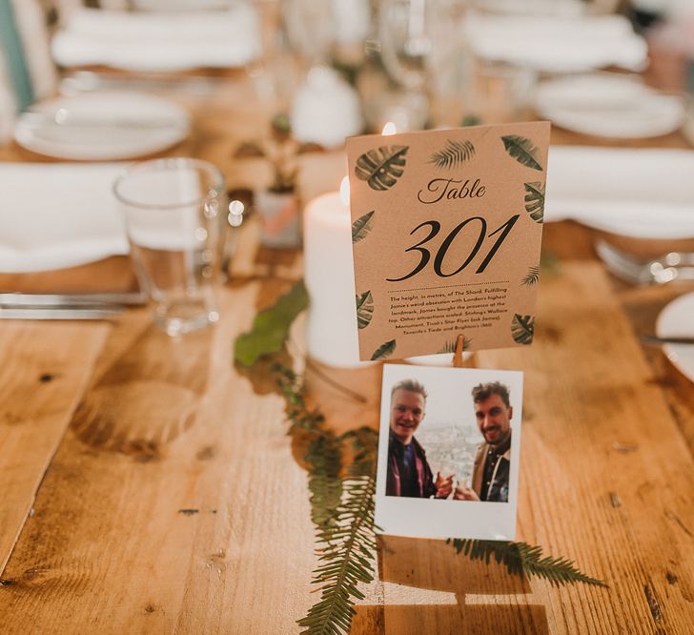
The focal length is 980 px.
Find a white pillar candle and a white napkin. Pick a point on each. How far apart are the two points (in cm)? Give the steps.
White pillar candle: pixel (331, 283), depth ≈ 65.3 cm
White napkin: pixel (158, 38), depth ≈ 121.1 cm
Offset across the image ≈ 39.0 cm
Depth offset = 121.1 − 65.3 = 55.8 cm
Total distance = √(offset across the image² + depth offset²) = √(39.0² + 55.8²) = 68.1 cm
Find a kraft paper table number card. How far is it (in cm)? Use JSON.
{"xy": [446, 236], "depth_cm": 55.9}
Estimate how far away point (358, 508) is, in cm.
59.8
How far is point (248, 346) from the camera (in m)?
0.685
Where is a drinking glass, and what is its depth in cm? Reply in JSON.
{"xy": [174, 238], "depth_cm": 73.1}
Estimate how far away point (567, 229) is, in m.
0.856
